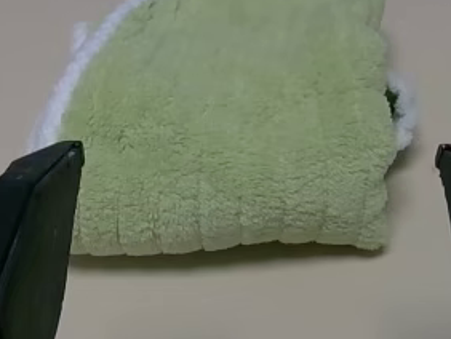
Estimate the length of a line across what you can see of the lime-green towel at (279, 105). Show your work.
Real span ≈ 13.2 cm
Edges: (44, 111), (412, 103)
Apparent span = √((412 - 44)² + (111 - 103)²) = 368 px
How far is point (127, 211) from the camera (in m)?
0.198
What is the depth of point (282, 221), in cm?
19.3
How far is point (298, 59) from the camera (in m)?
0.219
